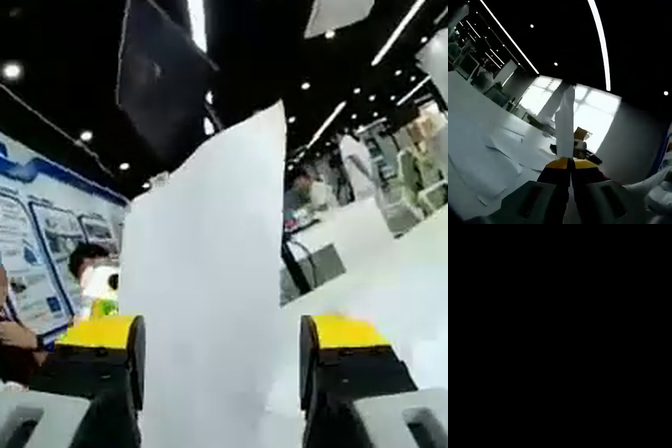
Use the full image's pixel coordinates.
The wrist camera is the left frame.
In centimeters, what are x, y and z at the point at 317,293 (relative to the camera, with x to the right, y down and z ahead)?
(17.1, 13.2, 59.8)

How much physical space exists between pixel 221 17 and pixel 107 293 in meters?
3.235

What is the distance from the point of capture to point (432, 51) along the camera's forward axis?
5.080m

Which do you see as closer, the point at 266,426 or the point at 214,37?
the point at 266,426

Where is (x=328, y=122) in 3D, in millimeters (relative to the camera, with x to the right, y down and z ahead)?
(2010, -1886, 5981)

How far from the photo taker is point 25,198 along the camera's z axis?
251.8cm

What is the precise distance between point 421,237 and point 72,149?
4424 mm

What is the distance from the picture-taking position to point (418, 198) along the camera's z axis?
2152mm

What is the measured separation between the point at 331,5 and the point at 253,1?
0.791m

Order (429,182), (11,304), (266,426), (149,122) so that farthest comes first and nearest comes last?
(429,182) → (11,304) → (149,122) → (266,426)

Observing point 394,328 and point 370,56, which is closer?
point 394,328

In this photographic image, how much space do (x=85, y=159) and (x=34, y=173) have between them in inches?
66.24

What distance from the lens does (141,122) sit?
1146 mm

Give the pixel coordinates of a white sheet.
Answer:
[205,290]

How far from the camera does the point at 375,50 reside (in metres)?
4.680

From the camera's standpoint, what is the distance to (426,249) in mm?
467

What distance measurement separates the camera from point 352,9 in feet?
9.251

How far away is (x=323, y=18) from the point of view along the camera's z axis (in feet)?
9.406
